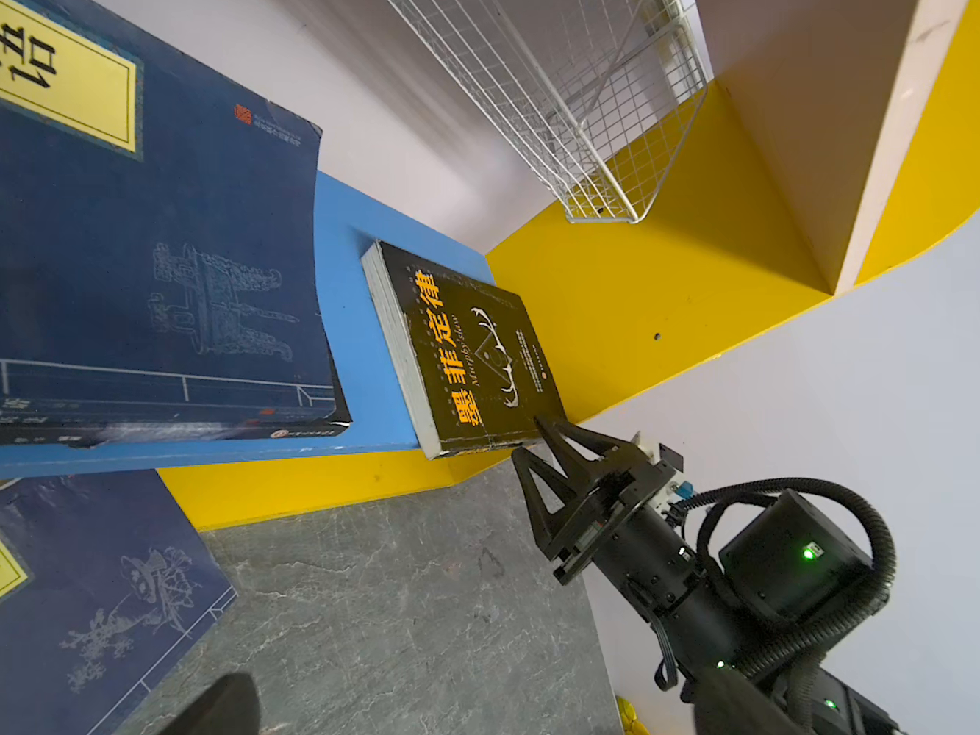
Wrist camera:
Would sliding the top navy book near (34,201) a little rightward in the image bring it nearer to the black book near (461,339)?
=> yes
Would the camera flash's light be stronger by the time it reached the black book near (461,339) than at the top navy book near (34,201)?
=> no
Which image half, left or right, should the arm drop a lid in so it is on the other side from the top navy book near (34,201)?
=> right
